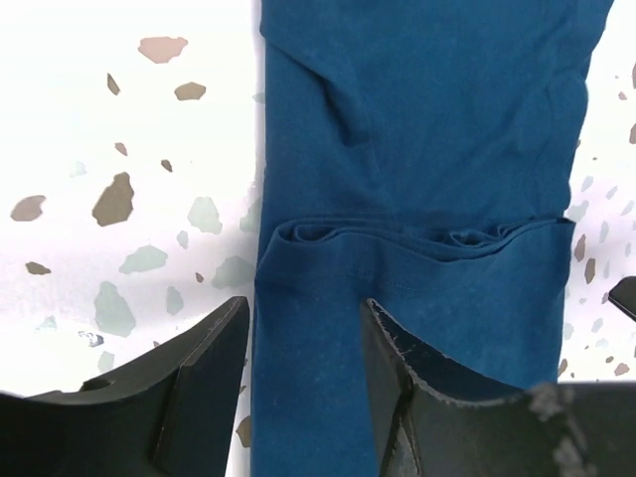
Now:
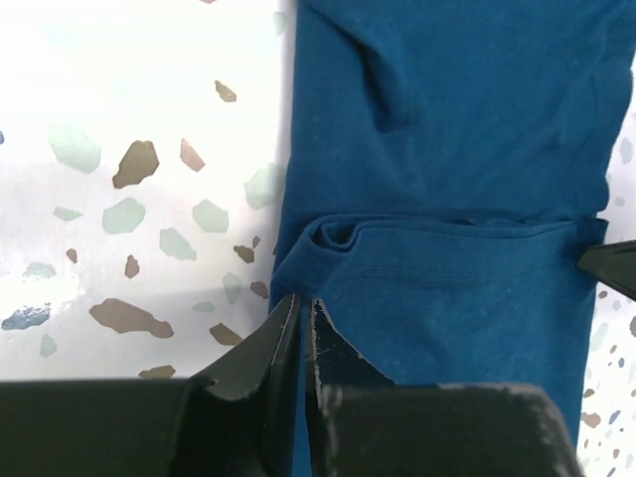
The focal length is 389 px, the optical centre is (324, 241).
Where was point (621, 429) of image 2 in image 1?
out of view
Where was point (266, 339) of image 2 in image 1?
on the gripper
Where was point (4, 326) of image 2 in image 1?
out of view
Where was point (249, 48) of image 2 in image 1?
hidden
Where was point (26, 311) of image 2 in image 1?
out of view
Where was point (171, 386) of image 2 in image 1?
on the gripper
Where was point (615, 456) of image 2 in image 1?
out of view
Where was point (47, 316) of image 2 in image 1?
out of view
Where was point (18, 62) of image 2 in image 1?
out of view
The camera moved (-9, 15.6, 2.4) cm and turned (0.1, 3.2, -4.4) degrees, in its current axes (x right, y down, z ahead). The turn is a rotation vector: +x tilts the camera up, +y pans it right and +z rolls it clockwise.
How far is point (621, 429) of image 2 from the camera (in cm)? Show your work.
In image 1: out of view, so can't triangulate
Estimated depth ≈ 32.9 cm
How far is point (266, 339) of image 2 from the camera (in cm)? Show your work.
In image 1: it moves with the camera, so can't triangulate
Estimated depth ≈ 9.9 cm
